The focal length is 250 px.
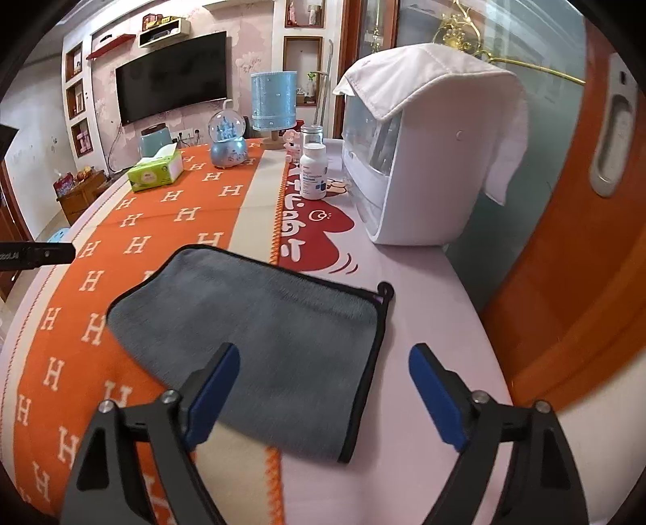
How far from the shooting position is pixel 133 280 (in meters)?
0.29

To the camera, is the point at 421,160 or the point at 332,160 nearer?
the point at 421,160

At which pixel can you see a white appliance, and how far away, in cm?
(420,162), 24.9 cm

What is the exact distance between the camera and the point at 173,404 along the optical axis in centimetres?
6.3

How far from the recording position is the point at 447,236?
34.5 cm

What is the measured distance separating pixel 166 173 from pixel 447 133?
1.976ft

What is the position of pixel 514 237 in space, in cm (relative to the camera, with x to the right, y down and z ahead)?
(28.2, -5.9, 28.2)

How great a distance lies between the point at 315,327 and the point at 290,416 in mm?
100

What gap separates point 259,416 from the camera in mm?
174

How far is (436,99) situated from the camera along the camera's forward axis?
0.19m

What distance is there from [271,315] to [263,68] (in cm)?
210.6

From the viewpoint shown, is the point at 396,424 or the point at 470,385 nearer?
the point at 396,424

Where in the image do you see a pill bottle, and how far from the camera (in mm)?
(314, 170), 411 mm

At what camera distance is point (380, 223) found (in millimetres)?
320

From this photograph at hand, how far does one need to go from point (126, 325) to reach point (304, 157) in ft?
1.25

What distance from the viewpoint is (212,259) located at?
31.4 centimetres

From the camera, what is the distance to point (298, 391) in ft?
0.64

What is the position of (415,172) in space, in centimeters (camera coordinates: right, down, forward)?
(10.9, -12.4, 26.0)

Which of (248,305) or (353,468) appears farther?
(248,305)
